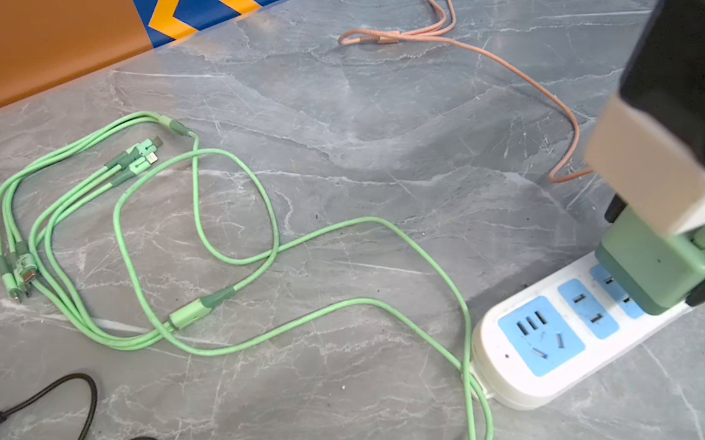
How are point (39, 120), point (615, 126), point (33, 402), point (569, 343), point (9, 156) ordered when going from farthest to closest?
point (39, 120)
point (9, 156)
point (33, 402)
point (569, 343)
point (615, 126)

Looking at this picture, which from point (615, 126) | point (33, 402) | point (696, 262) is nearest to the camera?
point (615, 126)

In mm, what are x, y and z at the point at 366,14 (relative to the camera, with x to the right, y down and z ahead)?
(17, -210, 463)

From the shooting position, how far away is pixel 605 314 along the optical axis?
0.215m

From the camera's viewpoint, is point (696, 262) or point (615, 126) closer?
point (615, 126)

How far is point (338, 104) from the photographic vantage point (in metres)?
0.374

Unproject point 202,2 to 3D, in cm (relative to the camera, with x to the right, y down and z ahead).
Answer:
(-16.7, -22.6, 47.8)

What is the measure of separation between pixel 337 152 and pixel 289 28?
18.7 centimetres

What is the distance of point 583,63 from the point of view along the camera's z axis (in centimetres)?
39.8

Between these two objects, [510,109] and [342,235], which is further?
[510,109]

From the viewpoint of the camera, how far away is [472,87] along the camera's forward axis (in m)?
0.382

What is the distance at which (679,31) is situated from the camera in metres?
0.075

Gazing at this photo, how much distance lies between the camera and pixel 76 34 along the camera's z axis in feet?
1.400

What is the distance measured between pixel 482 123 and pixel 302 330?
228 mm

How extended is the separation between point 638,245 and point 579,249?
0.100 metres

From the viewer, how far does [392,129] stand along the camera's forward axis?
0.352m

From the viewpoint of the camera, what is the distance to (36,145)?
35.6 cm

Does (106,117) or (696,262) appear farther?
(106,117)

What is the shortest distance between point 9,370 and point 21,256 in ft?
0.232

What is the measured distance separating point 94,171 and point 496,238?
0.317 meters

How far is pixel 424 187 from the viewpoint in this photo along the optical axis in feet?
1.025

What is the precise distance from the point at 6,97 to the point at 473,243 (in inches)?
18.47

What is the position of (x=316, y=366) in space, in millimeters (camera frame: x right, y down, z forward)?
(-21, 82, 234)
